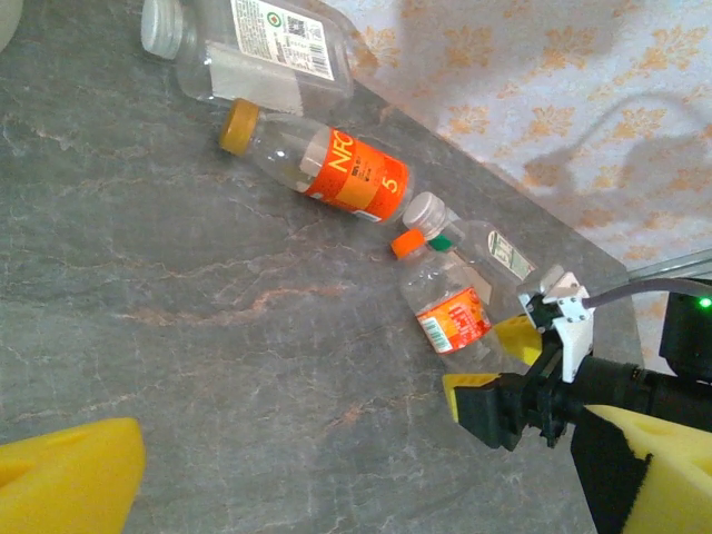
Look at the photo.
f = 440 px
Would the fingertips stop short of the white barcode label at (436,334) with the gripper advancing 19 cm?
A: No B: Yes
B

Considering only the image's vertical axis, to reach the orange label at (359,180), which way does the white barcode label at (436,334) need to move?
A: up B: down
A

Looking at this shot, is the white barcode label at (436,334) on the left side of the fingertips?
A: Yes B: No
B

